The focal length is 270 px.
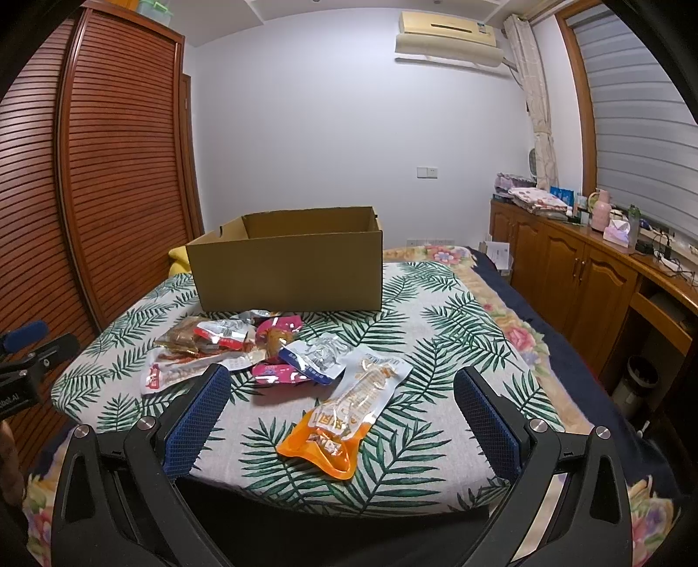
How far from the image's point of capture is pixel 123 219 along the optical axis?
0.754 m

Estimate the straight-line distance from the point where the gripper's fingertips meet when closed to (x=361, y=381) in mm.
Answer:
137

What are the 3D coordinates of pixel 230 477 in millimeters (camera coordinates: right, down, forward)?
(-93, 157, 169)

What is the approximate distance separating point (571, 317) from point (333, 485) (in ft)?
5.052

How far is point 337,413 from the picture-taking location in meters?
0.217

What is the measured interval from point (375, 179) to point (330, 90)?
0.832m

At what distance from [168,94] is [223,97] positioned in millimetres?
1096

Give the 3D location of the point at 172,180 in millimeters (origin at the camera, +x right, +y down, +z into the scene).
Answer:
(-823, -528, 1038)

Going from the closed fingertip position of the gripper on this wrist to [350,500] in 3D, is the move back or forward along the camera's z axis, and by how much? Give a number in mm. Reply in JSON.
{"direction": "forward", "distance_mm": 30}

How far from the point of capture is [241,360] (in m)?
0.306

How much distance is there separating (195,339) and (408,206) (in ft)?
6.831

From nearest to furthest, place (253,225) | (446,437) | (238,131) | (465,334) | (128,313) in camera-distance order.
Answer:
(446,437) < (465,334) < (128,313) < (253,225) < (238,131)

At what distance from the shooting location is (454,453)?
0.598ft

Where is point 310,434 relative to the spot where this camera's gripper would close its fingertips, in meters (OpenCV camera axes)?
(-0.028, 0.086, 0.074)

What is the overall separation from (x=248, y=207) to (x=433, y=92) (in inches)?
72.68

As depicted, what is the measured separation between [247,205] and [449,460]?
233.1 cm

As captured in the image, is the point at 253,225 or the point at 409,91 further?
the point at 409,91

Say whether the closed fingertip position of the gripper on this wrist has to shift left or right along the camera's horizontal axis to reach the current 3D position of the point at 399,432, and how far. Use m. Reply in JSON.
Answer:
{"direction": "right", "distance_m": 0.050}

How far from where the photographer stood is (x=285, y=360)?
0.273m

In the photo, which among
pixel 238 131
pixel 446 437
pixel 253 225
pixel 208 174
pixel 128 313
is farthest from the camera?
pixel 208 174

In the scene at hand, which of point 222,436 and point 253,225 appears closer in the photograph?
point 222,436

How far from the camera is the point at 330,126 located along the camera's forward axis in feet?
5.999

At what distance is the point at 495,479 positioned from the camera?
0.492 ft

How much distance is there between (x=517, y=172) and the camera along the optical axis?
1.845 m

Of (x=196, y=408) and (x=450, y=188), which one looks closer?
(x=196, y=408)

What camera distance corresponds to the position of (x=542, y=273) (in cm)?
135.5

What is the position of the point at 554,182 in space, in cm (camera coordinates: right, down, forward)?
(160.2, -80.2, 143.1)
